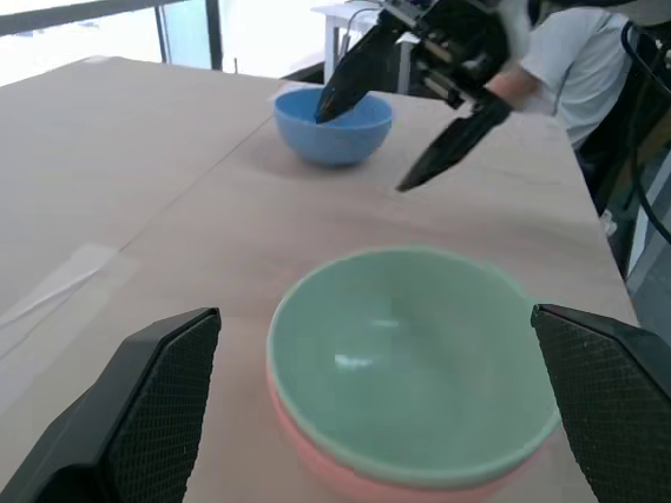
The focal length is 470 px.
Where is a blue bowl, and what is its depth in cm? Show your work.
Location: (347, 140)
Edge pixels: (276, 120), (386, 135)
Apparent size = √((386 - 276)² + (135 - 120)²) = 111 px
Real size ≈ 10.8 cm
Distance from the camera = focal length · real size / apparent size = 470 · 10.8 / 111 = 45.7 cm
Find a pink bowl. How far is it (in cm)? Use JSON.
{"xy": [375, 494], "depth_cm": 17.1}
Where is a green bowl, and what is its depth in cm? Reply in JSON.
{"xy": [407, 364], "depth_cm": 25.9}
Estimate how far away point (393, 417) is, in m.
0.23
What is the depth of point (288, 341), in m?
0.23
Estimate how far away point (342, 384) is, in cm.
24.4
